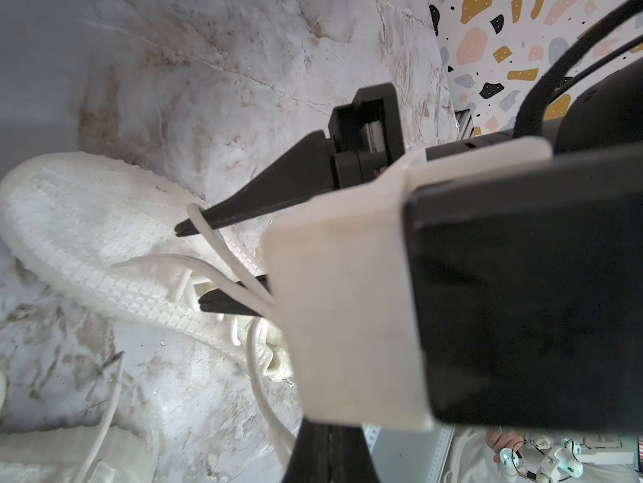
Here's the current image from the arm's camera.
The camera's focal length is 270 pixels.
Q: From where the camera is, is point (71,269) the more distant one compared to point (330,89)?
A: Nope
Q: When you look at this photo, can you tell me which of the two, point (385,455) or point (279,143), is positioned farther away from the camera that took it?
A: Point (385,455)
Q: Point (279,143) from point (385,455), distance?
A: 51.7 cm
Q: Straight-line distance, point (251,33) to point (23,49)?
A: 15.2 cm
Q: How far off is point (211,322) from whoever took this picture?
A: 19.1 cm
Q: what is distance between point (330,89) and point (71,269)
A: 28.0 cm
